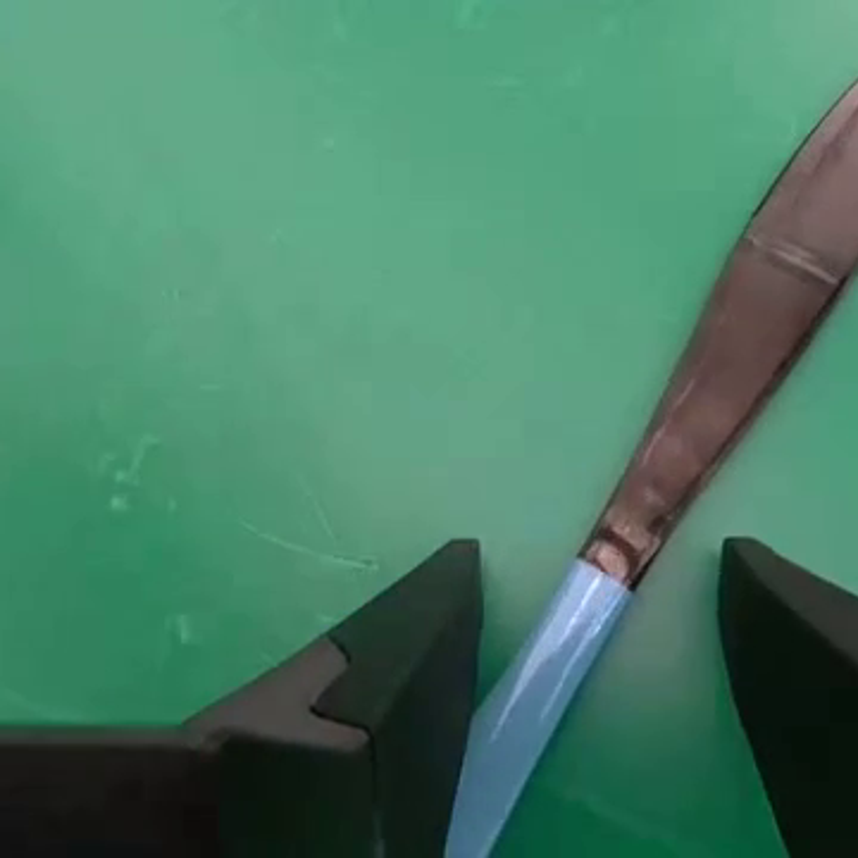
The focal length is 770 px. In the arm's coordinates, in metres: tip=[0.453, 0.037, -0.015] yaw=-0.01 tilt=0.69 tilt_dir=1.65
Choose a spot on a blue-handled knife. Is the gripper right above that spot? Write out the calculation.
Blue-handled knife: at (718, 358)
Where the gripper would land: (601, 564)
Offset right in the picture ≈ 0.016 m
Offset up in the picture ≈ 0.026 m
Picture right, in the arm's axes = (cos(yaw), sin(yaw)) = (cos(-0.01), sin(-0.01)) = (1.000, -0.010)
Picture up, in the arm's axes = (-sin(yaw), cos(yaw)) = (0.010, 1.000)
Move = offset right * picture right + offset up * picture up = 0.016 * (1.000, -0.010) + 0.026 * (0.010, 1.000) = (0.016, 0.026) m
New position = tip + move = (0.453, 0.037) + (0.016, 0.026) = (0.469, 0.063) m
Distance to move = sqrt(0.016^2 + 0.026^2) = 0.031 m
Lined up (within 0.02 m)? 0.031 >= 0.02, so no
